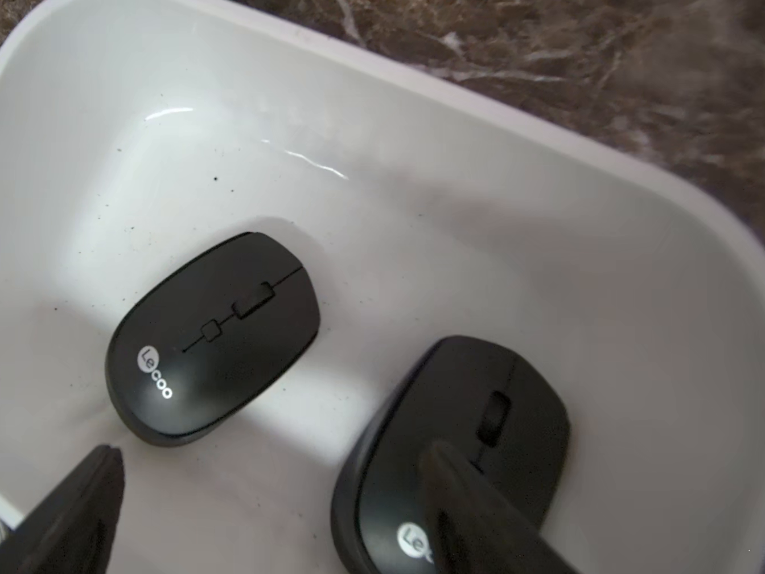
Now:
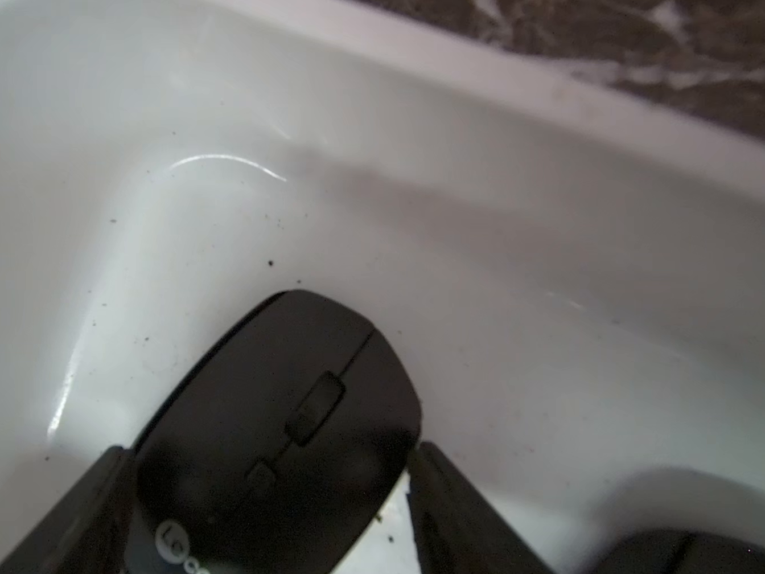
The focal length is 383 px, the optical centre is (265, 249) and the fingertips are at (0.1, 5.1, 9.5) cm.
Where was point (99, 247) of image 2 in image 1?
[108, 165]
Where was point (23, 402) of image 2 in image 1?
[46, 261]
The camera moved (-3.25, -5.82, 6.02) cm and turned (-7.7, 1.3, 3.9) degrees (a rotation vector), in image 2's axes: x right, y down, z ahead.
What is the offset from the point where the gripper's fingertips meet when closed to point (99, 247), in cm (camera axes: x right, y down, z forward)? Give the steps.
In image 1: (108, 165)
Lens distortion: small
With the camera's turn undone = (108, 165) rotated by (7.7, -1.3, -3.9) degrees = (84, 120)
Disparity in y = 120 - 247 = -127 px
Pixels from centre = 120 - 249 = -129 px
Depth = (focal length × move down - pixels from centre × move ahead) / disparity = (383 × (-5.82) - (-129) × 6.02) / (-127) = (-2229.06 - (-776.58)) / (-127) = -1452.48 / (-127) = 11.4 cm
Right of the camera = (x - centre x) × depth / focal length = (99 - 265) × 11.4 / 383 = -4.9 cm
Down from the camera = (y - centre y) × depth / focal length = (247 - 249) × 11.4 / 383 = -0.1 cm
From the fingertips = (right, down, depth) - fingertips = (-4.9, -0.1, 11.4) - (0.1, 5.1, 9.5) = (-5.0, -5.2, 1.9) cm
If I closed now, would that point be between the fingertips? no
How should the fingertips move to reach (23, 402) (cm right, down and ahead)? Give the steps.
In image 1: (46, 261)
Lens distortion: small
With the camera's turn undone = (46, 261) rotated by (7.7, -1.3, -3.9) degrees = (33, 225)
Disparity in y = 225 - 402 = -177 px
Pixels from centre = 225 - 249 = -24 px
Depth = (focal length × move down - pixels from centre × move ahead) / disparity = (383 × (-5.82) - (-24) × 6.02) / (-177) = (-2229.06 - (-144.48)) / (-177) = -2084.58 / (-177) = 11.8 cm
Right of the camera ≈ -7.5 cm
Down from the camera ≈ 4.4 cm
From the fingertips = (right, down, depth) - fingertips = (-7.5, 4.4, 11.8) - (0.1, 5.1, 9.5) = (-7.6, -0.7, 2.3) cm
If I closed now, would that point be between the fingertips? no
